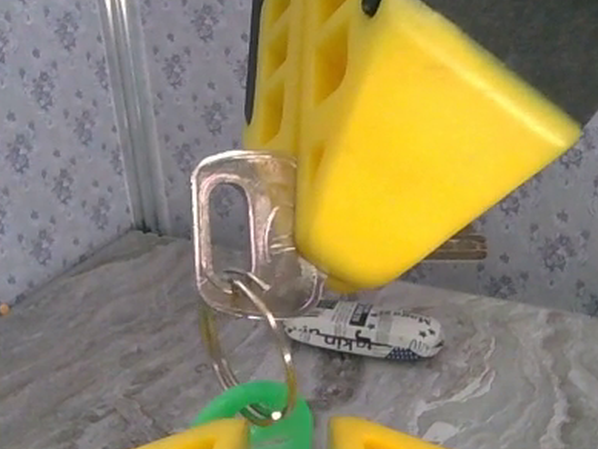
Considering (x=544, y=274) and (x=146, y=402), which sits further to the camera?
(x=544, y=274)

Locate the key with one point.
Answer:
[237,214]

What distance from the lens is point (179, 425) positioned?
20.74 inches

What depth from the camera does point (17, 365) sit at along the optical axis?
61.2 centimetres

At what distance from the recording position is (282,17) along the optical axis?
109 mm

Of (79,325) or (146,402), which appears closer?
(146,402)

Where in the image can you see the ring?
[285,349]

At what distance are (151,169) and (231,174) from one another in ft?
2.854

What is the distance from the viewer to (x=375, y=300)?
2.295 ft

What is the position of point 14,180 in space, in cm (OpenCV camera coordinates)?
(-35.1, -5.4, 73.0)

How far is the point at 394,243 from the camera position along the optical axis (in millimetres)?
88

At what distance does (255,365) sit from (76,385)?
17.6 centimetres

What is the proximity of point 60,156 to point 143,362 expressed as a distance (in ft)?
1.104

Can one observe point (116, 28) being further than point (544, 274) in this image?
Yes

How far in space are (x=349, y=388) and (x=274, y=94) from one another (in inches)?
19.32

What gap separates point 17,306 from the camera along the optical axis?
0.724m

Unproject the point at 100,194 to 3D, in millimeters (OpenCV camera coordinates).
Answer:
(-290, -44, 873)

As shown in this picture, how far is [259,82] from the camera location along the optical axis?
11.3cm

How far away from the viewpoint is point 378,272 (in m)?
0.090
